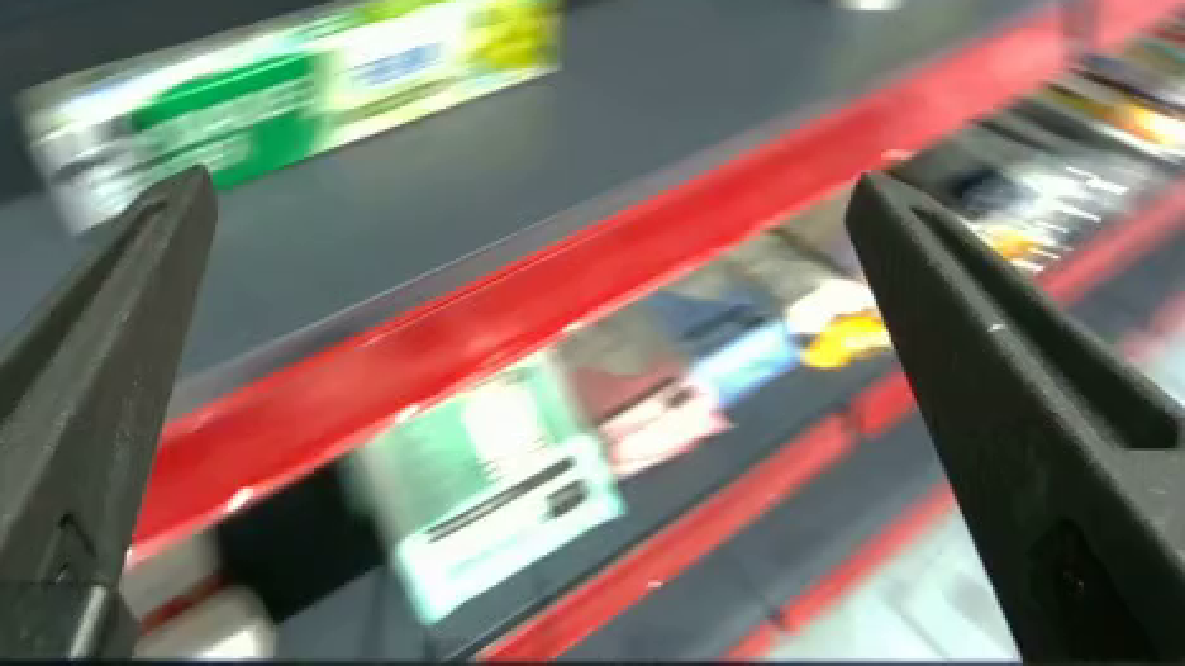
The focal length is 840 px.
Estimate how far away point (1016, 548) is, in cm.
9.2
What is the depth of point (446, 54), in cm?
37.8
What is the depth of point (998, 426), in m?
0.095
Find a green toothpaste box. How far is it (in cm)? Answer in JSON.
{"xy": [300, 82], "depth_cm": 34.8}
